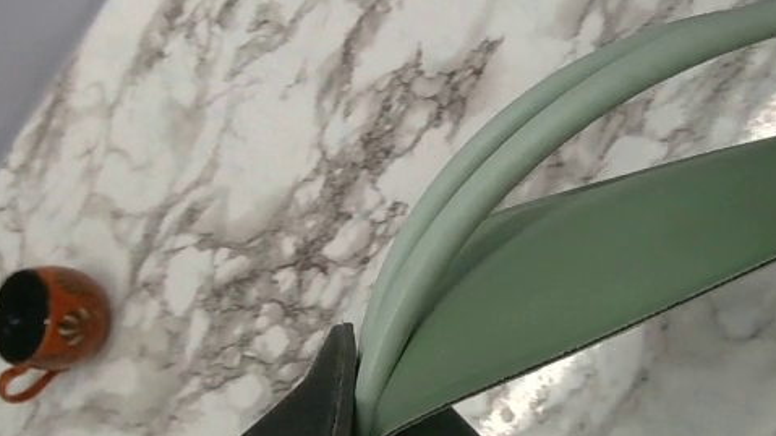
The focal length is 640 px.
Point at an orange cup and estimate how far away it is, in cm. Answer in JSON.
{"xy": [49, 315], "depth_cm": 46.4}
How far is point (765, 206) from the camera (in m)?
0.097
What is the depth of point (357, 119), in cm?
44.3
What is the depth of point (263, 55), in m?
0.481
